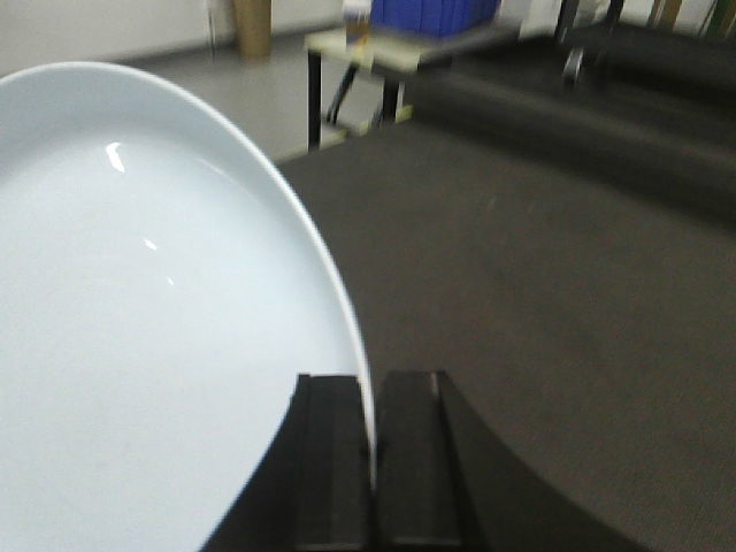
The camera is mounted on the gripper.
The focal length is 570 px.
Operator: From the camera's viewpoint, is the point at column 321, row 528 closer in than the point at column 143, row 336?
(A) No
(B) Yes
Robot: (B)
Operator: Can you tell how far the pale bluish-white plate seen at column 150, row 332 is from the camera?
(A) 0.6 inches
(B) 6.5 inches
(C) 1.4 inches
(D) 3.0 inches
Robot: (B)
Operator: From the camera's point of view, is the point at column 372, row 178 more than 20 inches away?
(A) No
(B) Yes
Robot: (B)
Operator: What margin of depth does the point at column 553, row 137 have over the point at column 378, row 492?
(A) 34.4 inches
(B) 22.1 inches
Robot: (A)
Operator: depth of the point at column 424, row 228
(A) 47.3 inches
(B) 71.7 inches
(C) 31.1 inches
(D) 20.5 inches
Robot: (C)
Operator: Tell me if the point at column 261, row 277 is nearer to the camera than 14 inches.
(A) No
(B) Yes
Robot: (B)
